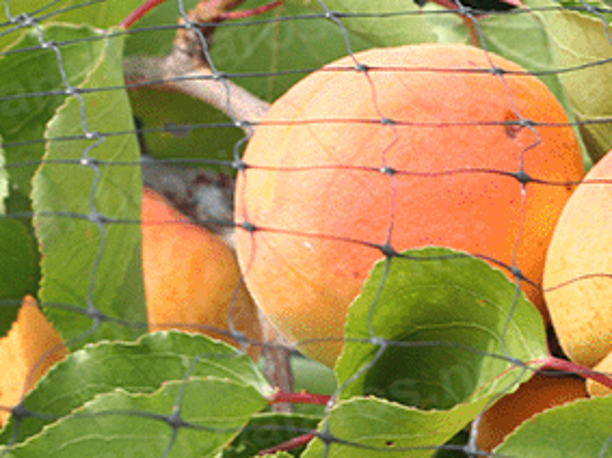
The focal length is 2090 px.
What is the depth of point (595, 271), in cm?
28.8
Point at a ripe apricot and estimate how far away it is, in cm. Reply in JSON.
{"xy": [396, 180], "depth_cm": 29.3}
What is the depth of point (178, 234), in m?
0.350
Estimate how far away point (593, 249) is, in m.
0.288
